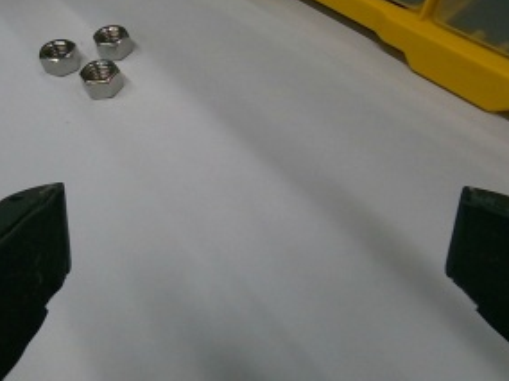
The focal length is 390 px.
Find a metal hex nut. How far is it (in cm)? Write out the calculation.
Pixel: (112, 36)
Edge pixels: (99, 49), (127, 35)
Size in pixels = sqrt((127 - 99)^2 + (49 - 35)^2) = 31 px
Real size ≈ 2.0 cm
Depth = focal length * real size / size in pixels = 390 * 2.0 / 31 = 25.2 cm
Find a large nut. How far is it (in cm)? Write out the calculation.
Pixel: (58, 52)
Edge pixels: (40, 58), (79, 58)
Size in pixels = 79 - 40 = 39 px
Real size ≈ 2.2 cm
Depth = focal length * real size / size in pixels = 390 * 2.2 / 39 = 22.0 cm
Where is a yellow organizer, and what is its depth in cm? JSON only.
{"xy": [486, 15], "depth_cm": 20.2}
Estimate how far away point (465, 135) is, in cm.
20.0
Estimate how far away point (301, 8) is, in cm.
27.8
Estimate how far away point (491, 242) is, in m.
0.08
